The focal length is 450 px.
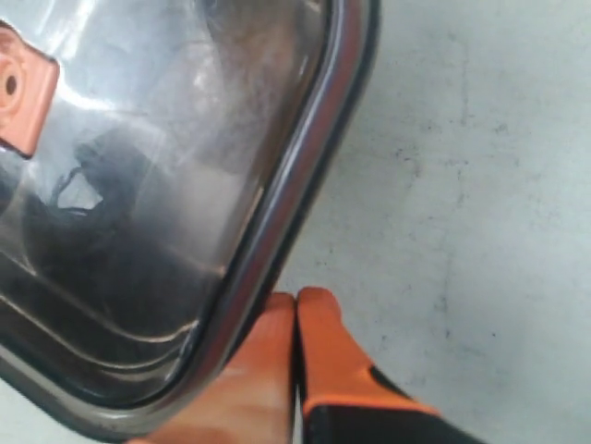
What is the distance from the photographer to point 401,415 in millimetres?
65

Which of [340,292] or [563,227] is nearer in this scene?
[563,227]

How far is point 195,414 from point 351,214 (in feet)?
0.37

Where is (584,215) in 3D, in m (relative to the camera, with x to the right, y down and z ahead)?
(0.093, 0.004, 0.146)

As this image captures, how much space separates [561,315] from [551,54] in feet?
0.28

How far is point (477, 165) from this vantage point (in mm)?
155

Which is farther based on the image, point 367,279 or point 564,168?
point 367,279

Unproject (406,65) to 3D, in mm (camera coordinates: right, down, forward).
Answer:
(40, -48, 161)

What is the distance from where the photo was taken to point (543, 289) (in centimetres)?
15.1

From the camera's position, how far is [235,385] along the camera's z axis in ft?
0.25

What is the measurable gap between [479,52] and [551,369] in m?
0.11

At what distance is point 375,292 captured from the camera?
17.0 cm

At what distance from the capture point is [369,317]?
0.17 m

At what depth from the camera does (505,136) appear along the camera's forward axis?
152 millimetres

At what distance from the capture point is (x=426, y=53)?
0.521ft

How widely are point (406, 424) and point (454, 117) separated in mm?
118

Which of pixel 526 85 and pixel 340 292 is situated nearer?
pixel 526 85
